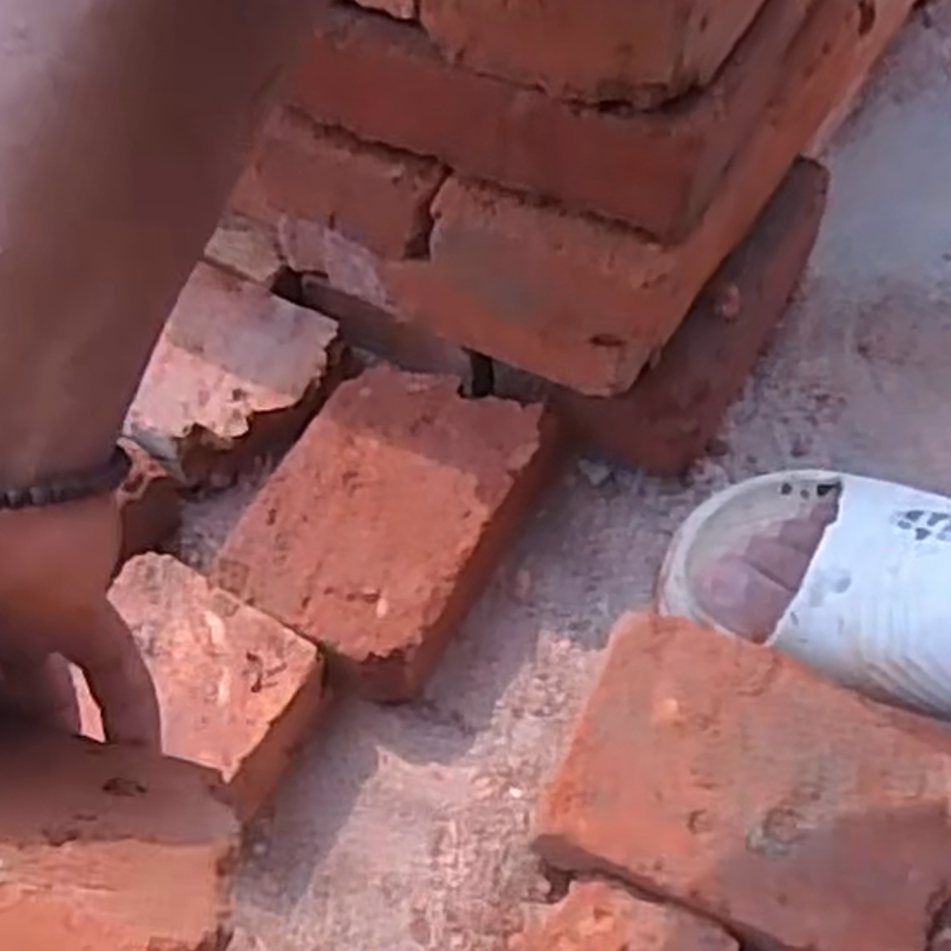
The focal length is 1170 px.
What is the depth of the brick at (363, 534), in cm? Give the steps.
Edge pixels: (532, 403), (358, 692)
Actual size: about 15.8 cm
Size in pixels = sqrt((532 - 358)^2 + (692 - 403)^2) = 337 px
Distance = focal length * actual size / size in pixels = 1170 * 15.8 / 337 = 54.9 cm
